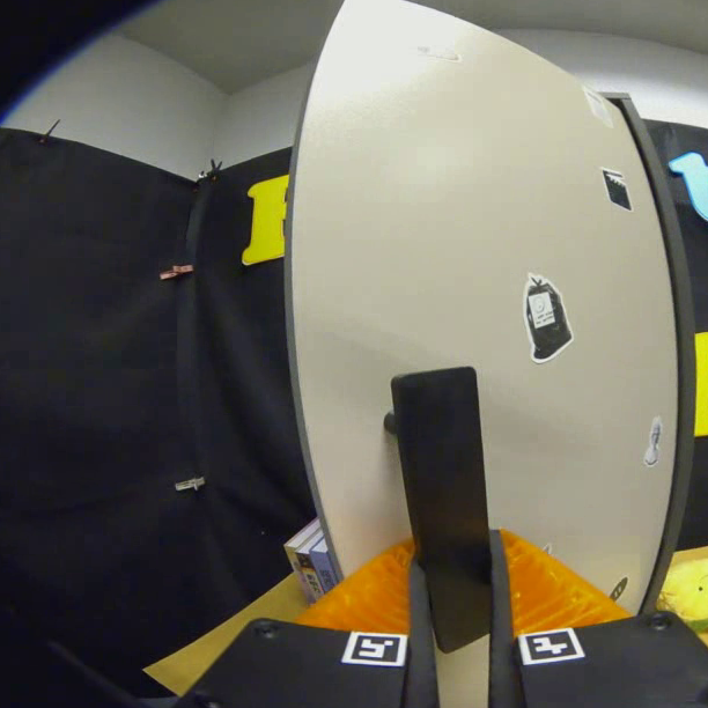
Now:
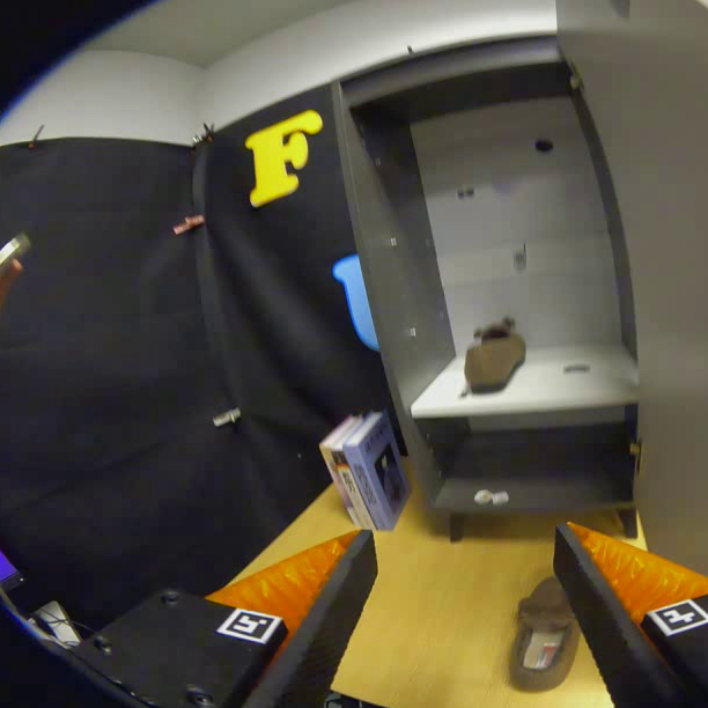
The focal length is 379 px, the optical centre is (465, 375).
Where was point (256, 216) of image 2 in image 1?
[244, 276]
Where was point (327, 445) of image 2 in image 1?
[293, 546]
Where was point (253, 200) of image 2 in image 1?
[245, 257]
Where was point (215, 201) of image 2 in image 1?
[207, 251]
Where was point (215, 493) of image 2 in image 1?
[173, 556]
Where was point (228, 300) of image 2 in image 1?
[205, 362]
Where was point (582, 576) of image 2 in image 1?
on the gripper
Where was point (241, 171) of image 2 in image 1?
[238, 222]
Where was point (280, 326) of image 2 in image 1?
[254, 400]
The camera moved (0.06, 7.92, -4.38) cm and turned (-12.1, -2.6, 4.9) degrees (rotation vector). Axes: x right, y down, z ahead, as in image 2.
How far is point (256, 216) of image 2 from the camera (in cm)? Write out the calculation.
Same point in image 1: (244, 276)
Lens distortion: too large to triangulate
Depth by eye ~ 85.7 cm
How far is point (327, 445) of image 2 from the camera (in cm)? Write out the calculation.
Same point in image 1: (293, 546)
Lens distortion: too large to triangulate
Depth by eye ~ 66.0 cm
